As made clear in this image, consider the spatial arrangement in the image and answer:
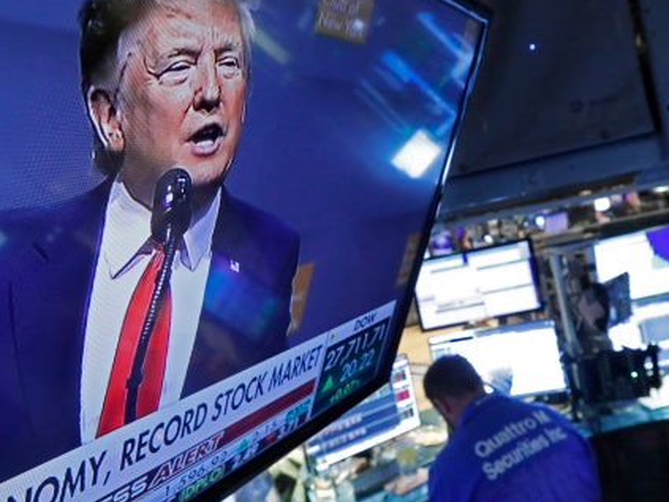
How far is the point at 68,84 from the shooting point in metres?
0.70

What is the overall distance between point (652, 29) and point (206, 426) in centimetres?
215

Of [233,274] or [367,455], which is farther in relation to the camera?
[367,455]

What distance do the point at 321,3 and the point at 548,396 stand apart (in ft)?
8.93

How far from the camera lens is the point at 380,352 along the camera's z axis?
1733 mm

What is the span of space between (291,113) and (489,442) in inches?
55.5

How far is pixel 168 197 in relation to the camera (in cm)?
89

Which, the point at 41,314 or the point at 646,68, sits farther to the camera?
the point at 646,68

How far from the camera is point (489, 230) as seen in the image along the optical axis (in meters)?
7.95

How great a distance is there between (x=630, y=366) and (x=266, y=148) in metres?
2.64

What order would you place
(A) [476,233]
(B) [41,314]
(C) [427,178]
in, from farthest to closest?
(A) [476,233]
(C) [427,178]
(B) [41,314]

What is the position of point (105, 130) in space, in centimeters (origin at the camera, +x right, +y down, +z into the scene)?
(-27, -14, 77)

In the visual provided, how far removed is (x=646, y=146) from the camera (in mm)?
2513

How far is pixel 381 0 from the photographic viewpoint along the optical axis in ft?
3.89

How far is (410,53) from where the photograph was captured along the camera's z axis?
1344 mm

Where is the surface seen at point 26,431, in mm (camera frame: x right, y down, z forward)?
(-364, 212, 745)

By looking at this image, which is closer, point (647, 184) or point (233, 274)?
point (233, 274)

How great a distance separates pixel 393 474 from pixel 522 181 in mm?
1291

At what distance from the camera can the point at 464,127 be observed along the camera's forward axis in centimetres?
255

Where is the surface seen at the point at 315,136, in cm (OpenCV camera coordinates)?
(-3, -19, 114)

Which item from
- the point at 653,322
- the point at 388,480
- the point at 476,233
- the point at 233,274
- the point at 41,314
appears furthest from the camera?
the point at 476,233

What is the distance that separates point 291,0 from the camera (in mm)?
995

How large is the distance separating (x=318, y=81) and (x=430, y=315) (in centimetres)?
243
